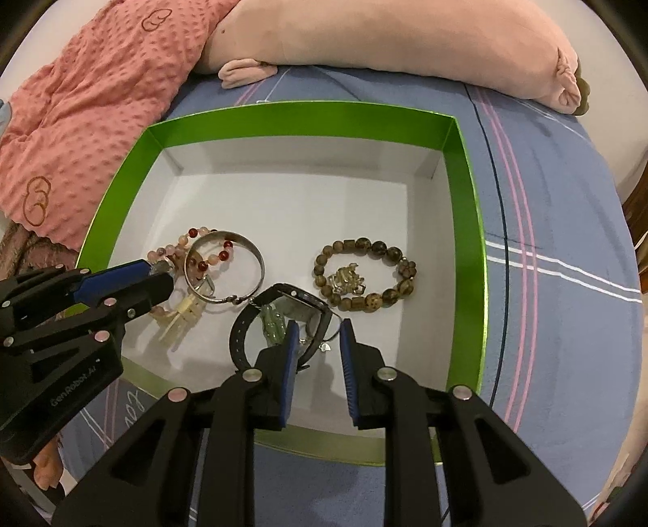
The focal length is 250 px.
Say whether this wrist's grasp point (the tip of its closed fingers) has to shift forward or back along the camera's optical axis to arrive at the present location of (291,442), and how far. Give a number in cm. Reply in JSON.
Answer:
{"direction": "back", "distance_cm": 4.3}

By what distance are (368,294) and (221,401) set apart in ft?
0.416

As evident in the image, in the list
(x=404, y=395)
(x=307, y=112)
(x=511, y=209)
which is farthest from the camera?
(x=511, y=209)

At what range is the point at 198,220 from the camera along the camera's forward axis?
0.210 metres

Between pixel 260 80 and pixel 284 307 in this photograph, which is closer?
pixel 284 307

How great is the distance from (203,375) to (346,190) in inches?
7.41

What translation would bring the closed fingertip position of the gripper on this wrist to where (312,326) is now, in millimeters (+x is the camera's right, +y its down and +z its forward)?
(-6, 6, 36)

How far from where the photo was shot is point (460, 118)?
0.230 m

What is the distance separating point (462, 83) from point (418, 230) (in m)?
0.300

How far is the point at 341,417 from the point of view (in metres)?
0.143

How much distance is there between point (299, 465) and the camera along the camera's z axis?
0.134 metres

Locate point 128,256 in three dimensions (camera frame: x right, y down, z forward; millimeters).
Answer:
(-184, -8, 187)

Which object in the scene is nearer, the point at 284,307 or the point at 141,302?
the point at 141,302

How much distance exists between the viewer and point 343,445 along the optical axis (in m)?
0.091

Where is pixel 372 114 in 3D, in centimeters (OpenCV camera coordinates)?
(3.7, -10.4, 14.9)

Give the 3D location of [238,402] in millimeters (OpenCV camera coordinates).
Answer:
(-24, 41, 63)

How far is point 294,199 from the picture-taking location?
204 mm

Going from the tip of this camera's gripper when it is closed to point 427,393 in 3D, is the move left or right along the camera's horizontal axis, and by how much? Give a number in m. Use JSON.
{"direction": "right", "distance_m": 0.036}

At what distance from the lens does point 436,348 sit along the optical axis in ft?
0.447

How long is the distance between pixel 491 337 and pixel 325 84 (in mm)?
339

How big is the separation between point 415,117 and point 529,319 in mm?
182

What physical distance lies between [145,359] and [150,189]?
0.165 m

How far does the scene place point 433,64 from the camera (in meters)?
0.224

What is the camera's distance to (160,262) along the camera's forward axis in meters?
0.152

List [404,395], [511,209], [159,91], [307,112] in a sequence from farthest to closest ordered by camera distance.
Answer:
[159,91]
[511,209]
[307,112]
[404,395]

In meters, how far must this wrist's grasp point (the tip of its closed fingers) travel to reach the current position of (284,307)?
0.050

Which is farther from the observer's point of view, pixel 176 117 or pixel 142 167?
pixel 176 117
